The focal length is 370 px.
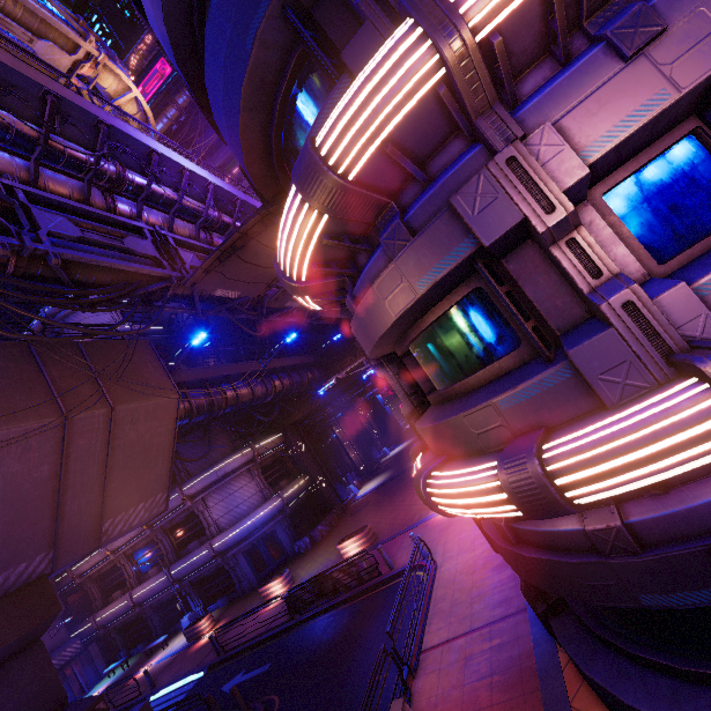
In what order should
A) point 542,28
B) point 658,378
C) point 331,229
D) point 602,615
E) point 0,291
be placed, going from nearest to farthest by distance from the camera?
point 658,378, point 542,28, point 331,229, point 602,615, point 0,291

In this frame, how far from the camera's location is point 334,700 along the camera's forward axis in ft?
35.5

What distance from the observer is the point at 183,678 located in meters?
19.6

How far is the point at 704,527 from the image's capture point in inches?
157

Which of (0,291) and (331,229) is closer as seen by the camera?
(331,229)

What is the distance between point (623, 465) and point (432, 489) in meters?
2.81

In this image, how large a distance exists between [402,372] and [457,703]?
7099 millimetres

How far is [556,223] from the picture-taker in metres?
3.97

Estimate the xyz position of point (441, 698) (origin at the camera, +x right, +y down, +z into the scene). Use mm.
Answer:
(1900, 7614, 8275)

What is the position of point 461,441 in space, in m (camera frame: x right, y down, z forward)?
(1.63, 1.30, 5.65)

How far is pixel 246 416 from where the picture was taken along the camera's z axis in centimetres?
3443

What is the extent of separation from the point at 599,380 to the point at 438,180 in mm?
3088

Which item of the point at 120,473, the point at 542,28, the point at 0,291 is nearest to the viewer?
the point at 542,28

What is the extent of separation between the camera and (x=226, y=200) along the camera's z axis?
18.2m

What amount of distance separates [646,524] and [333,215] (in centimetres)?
543

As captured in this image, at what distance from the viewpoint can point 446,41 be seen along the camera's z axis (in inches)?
146

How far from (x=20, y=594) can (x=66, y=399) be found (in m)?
5.50

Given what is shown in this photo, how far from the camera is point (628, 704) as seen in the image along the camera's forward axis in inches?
208

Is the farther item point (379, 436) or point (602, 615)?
point (379, 436)

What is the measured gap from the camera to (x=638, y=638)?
5561mm

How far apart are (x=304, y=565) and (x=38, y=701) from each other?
16.4 metres

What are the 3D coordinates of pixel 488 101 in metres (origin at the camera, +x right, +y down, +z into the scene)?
(1.50, -2.87, 4.12)

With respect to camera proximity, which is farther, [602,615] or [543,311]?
[602,615]
